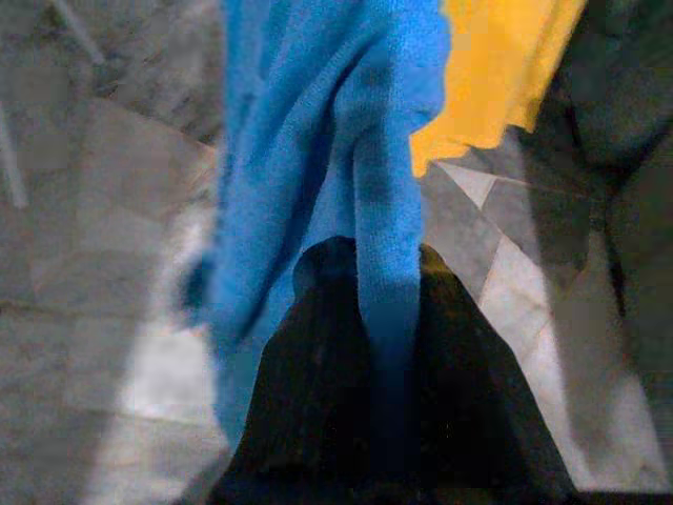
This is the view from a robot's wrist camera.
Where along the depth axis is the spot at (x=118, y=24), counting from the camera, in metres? 1.052 metres.
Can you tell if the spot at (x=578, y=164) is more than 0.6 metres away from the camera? Yep.
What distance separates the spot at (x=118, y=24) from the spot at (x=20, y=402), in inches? 35.1 inches.
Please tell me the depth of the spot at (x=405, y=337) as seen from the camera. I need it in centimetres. 6.6 centimetres.
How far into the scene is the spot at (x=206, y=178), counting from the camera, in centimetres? 87.5 centimetres.
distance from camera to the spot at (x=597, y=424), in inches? 29.9 inches.
